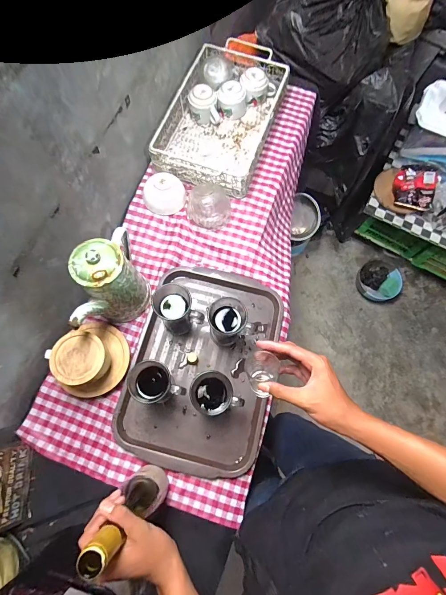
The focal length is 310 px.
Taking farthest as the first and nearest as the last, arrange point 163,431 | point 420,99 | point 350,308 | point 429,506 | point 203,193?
point 350,308
point 420,99
point 203,193
point 163,431
point 429,506

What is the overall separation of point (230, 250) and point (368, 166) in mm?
728

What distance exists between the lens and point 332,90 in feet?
3.157

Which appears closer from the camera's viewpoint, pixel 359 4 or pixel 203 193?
pixel 203 193

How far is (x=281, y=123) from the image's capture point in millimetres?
903

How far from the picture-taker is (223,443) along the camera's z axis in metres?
0.648

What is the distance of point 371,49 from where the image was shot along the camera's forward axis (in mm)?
950

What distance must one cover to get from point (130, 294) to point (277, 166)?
0.534 metres

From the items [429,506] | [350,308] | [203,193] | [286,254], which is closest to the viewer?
[429,506]

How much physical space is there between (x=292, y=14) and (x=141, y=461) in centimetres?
119.1

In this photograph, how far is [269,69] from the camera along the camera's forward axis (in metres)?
0.902

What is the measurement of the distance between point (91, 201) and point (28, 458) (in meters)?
0.540

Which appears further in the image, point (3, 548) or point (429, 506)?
point (3, 548)

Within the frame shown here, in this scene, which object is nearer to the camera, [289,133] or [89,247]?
[89,247]

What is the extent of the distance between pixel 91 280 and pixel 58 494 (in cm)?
43.9

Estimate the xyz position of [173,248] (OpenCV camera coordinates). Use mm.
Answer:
(-125, -124, 777)

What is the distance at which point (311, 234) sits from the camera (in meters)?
1.457

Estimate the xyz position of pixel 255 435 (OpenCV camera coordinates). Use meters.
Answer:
(0.070, 0.296, 0.655)

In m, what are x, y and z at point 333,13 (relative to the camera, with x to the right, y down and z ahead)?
(0.319, -0.821, 0.883)

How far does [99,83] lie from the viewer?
0.559 m

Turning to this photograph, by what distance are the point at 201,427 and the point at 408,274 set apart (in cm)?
149.3

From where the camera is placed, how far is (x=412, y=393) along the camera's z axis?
1425 millimetres

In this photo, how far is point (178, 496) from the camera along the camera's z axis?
608 mm
